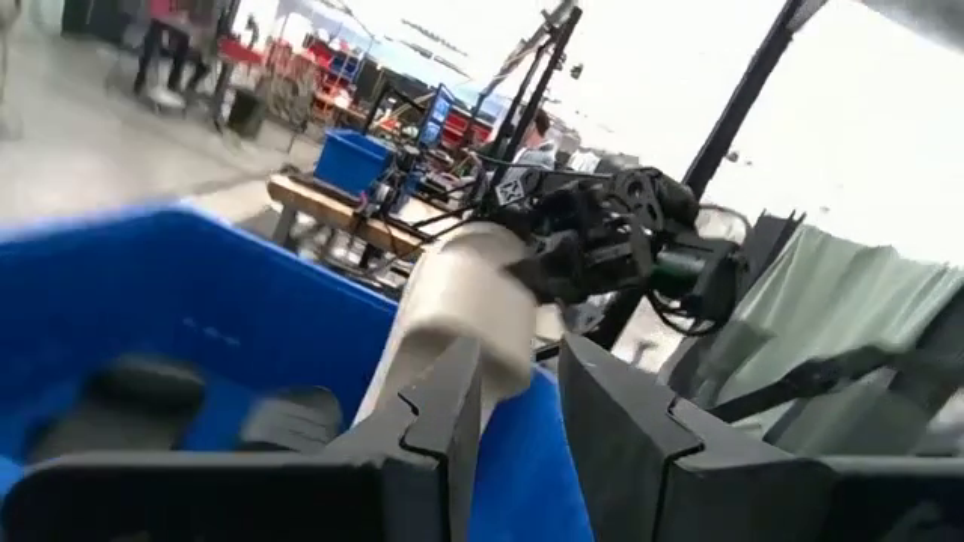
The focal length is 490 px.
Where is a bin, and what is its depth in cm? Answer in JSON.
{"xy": [353, 163], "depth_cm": 207.0}
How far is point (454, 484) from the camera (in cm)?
6.9
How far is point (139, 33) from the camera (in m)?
4.44
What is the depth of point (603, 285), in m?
0.44
